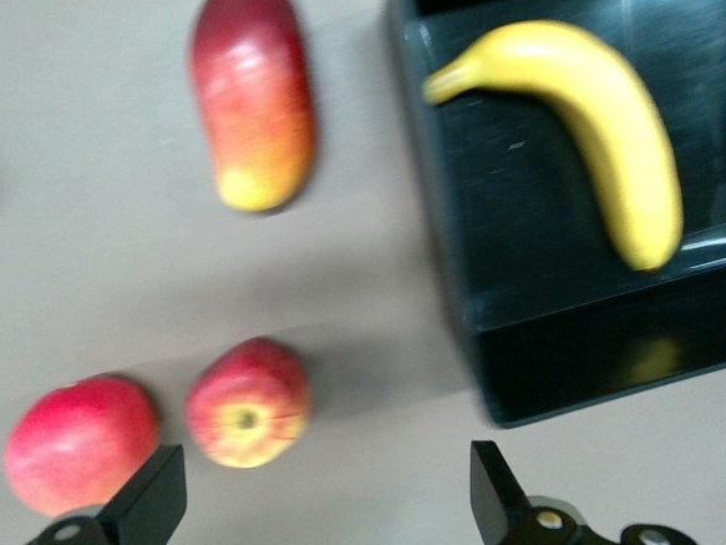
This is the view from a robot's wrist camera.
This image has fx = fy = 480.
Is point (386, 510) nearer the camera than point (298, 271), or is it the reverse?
point (298, 271)

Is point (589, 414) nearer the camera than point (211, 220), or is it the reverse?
point (211, 220)

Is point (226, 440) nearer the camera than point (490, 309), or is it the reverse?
point (226, 440)

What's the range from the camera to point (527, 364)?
29.1 centimeters

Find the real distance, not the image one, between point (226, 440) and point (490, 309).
18.9 centimeters

